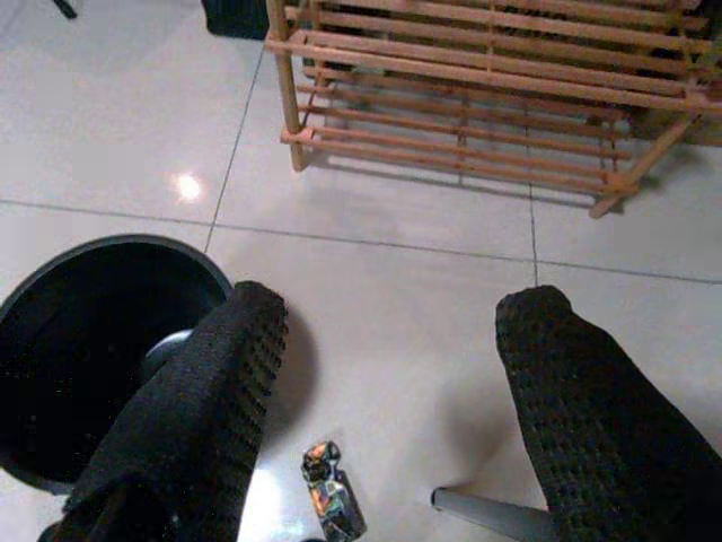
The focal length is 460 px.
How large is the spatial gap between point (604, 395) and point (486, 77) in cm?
56.9

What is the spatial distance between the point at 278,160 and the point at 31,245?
1.462 feet

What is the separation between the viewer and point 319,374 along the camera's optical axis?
0.697m

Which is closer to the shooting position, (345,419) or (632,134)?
(345,419)

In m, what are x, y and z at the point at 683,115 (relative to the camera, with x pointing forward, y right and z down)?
(0.584, 0.423, -0.199)

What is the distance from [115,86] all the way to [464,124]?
70.1cm

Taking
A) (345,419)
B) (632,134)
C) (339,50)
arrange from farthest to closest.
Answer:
(632,134), (345,419), (339,50)

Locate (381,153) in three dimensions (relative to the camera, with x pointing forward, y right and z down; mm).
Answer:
(772, 41, -197)

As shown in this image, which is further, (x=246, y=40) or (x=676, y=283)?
(x=246, y=40)

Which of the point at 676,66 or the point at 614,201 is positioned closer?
the point at 676,66

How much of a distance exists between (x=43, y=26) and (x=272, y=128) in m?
0.575

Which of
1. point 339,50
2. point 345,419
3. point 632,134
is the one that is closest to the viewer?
point 339,50

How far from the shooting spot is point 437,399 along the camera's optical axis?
0.682m

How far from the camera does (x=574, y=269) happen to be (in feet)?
2.513

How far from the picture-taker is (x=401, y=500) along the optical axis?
2.063ft

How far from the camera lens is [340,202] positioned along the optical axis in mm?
818

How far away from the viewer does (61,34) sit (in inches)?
38.26

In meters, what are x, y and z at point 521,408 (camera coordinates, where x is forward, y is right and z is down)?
(0.090, 0.032, 0.028)

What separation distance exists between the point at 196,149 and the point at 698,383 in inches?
36.65

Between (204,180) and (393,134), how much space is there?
363mm

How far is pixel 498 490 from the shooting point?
62.8cm

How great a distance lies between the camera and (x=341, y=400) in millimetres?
682

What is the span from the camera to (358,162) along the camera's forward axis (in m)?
0.855
